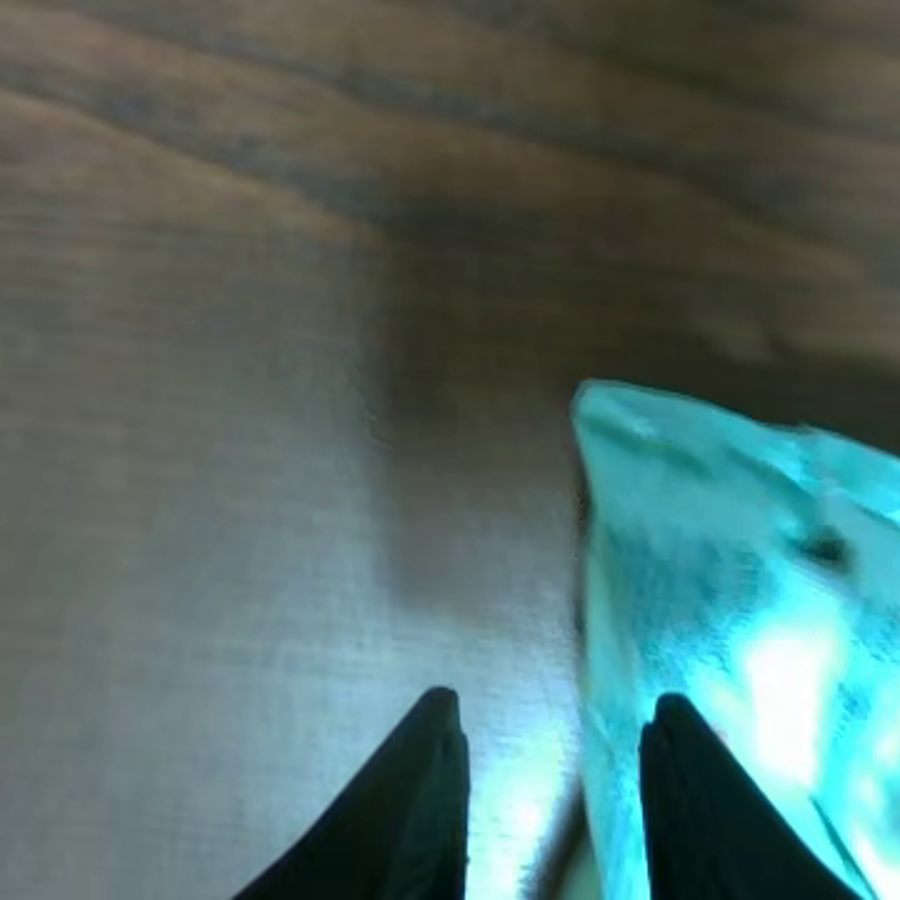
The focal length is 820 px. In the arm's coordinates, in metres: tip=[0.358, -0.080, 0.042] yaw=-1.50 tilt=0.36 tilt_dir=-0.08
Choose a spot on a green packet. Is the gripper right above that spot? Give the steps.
Green packet: pixel (821, 591)
Going straight down, the gripper lands at: (536, 613)
Offset right in the picture: about 0.047 m
Offset up in the picture: about 0.008 m
Picture right, in the arm's axes = (cos(yaw), sin(yaw)) = (cos(-1.50), sin(-1.50)) = (0.071, -0.997)
Picture up, in the arm's axes = (-sin(yaw), cos(yaw)) = (0.997, 0.071)
Move = offset right * picture right + offset up * picture up = 0.047 * (0.071, -0.997) + 0.008 * (0.997, 0.071) = (0.011, -0.046) m
Goal = tip + move = (0.358, -0.080) + (0.011, -0.046) = (0.369, -0.126) m
Length of the move = sqrt(0.011^2 + (-0.046)^2) = 0.047 m
Lined up (within 0.02 m)? 0.047 >= 0.02, so no
